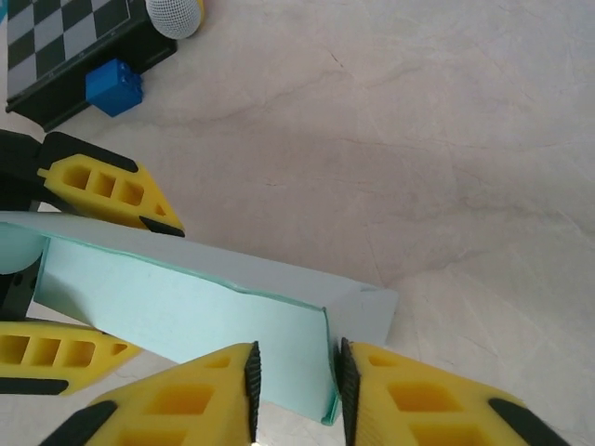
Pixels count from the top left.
<question>With col = 1 - int(2 * x / width), which index would the small dark-blue cube seen at column 114, row 85 get, column 1 or column 0?</question>
<answer>Column 1.</answer>
<question>If this photo were printed mirror-reversed across a two-page spread, which page would the box seen at column 187, row 311 be on, left or right?</question>
<answer>Right.</answer>
